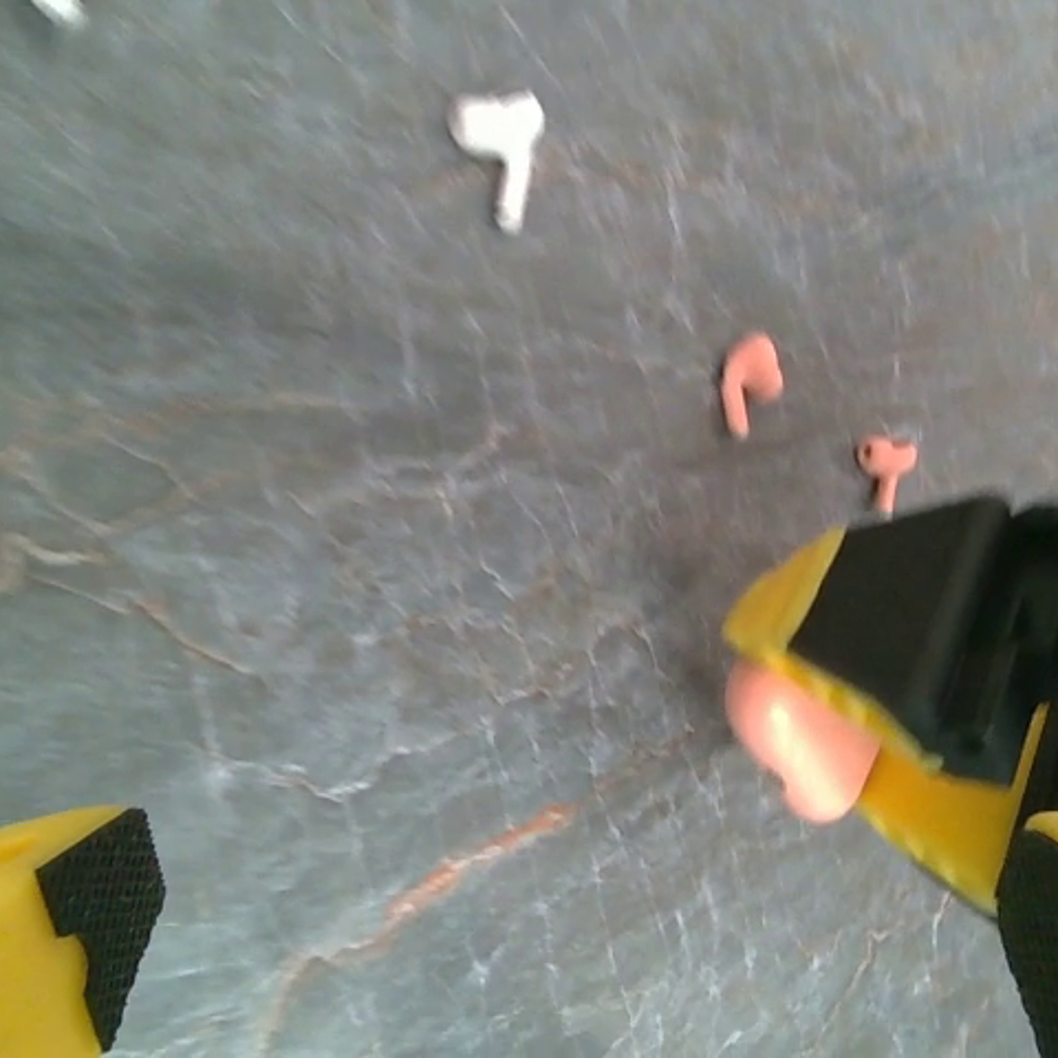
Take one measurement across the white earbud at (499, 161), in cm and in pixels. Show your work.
True size ≈ 3.2 cm
Endpoints: (495, 95), (504, 231)
Apparent size = √((504 − 495)² + (231 − 95)²) = 136 px
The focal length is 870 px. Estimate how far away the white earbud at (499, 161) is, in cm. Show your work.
Distance from the camera = focal length × true size / apparent size = 870 × 3.2 / 136 = 20.5 cm
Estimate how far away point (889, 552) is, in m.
0.195
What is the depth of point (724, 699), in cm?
23.8
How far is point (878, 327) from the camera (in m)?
0.349
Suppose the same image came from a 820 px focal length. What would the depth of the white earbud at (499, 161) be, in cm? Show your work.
Distance from the camera = focal length × true size / apparent size = 820 × 3.2 / 136 = 19.3 cm
